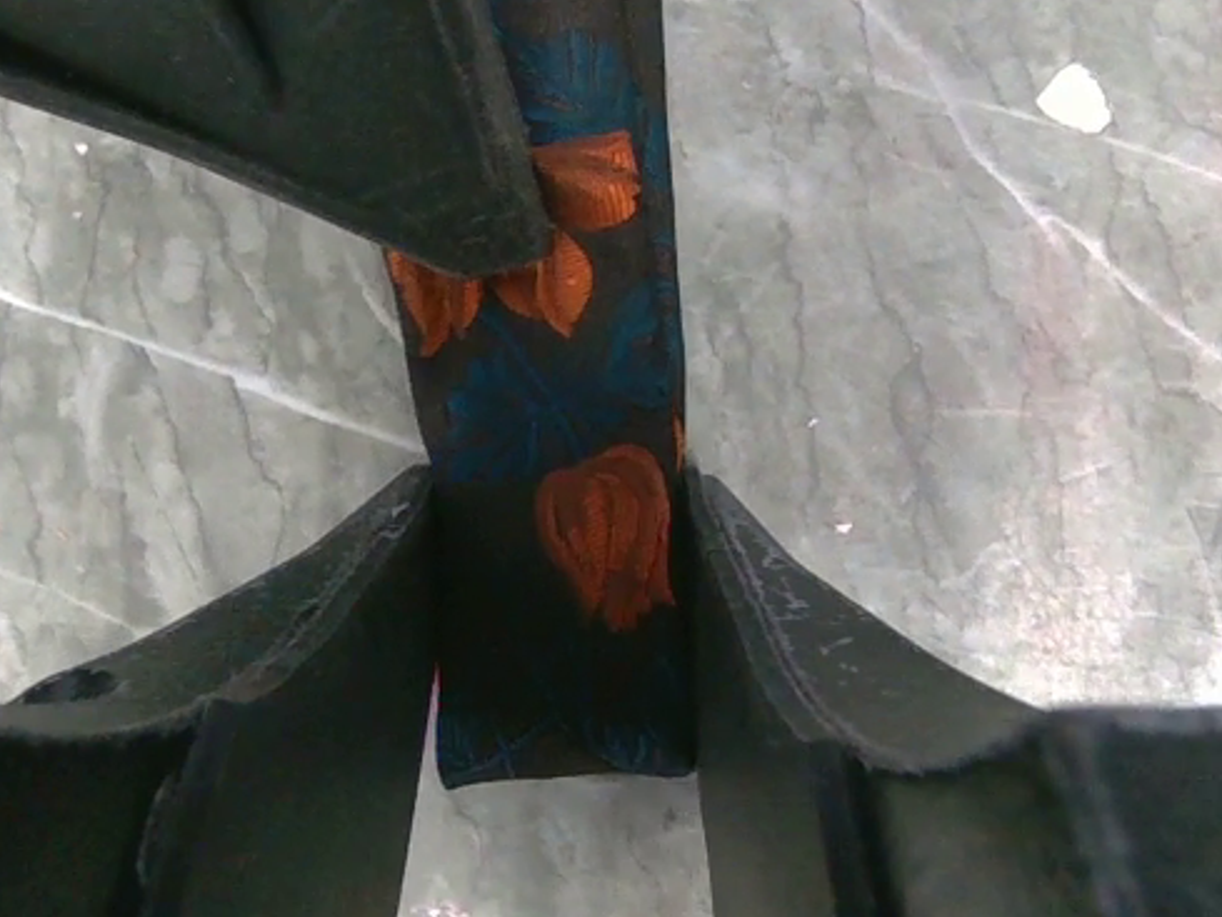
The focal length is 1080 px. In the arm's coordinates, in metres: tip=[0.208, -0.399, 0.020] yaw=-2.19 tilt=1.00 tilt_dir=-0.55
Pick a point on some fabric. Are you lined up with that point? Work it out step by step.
Fabric: at (543, 343)
Spot straight below the gripper: (565, 495)
Offset right in the image ≈ -0.001 m
Offset up in the image ≈ 0.019 m
Image right, in the arm's axes = (cos(yaw), sin(yaw)) = (cos(-2.19), sin(-2.19)) = (-0.580, -0.814)
Image up, in the arm's axes = (-sin(yaw), cos(yaw)) = (0.814, -0.580)
Move = offset right · image right + offset up · image up = -0.001 · (-0.580, -0.814) + 0.019 · (0.814, -0.580) = (0.016, -0.010) m
Target = tip + move = (0.208, -0.399) + (0.016, -0.010) = (0.224, -0.409) m
Distance to move = √(0.016² + (-0.010)²) = 0.019 m
Lined up (within 0.02 m)? 0.019 < 0.02, so yes
